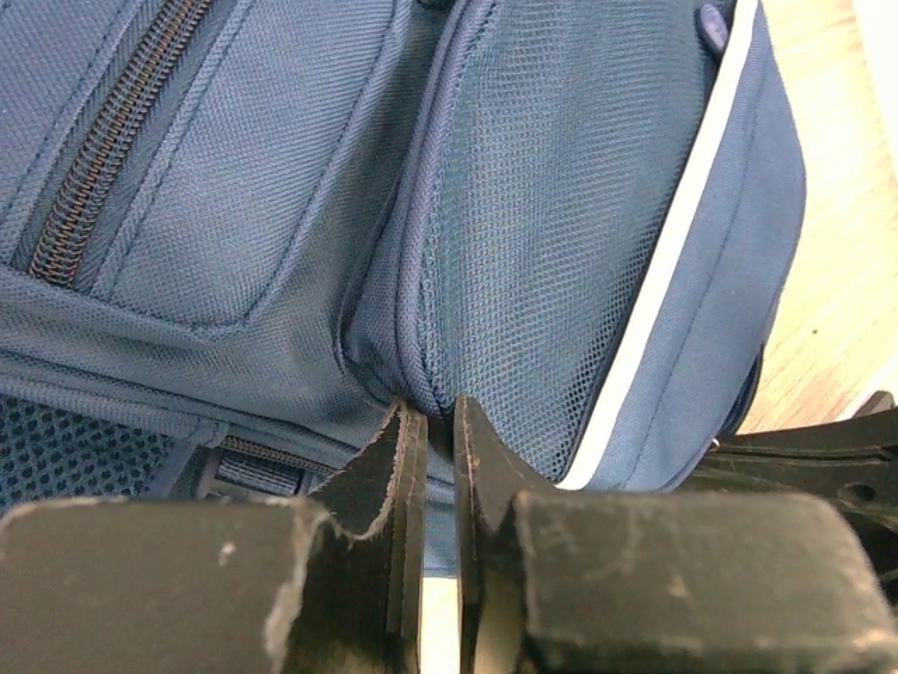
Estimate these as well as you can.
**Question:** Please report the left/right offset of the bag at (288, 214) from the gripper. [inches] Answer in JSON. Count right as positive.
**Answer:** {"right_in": -1.4}

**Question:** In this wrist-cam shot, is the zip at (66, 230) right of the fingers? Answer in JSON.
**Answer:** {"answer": false}

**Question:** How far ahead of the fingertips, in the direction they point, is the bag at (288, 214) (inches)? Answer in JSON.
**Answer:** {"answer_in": 1.0}

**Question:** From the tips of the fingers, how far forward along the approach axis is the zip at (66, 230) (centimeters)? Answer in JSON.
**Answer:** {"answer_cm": 0.6}

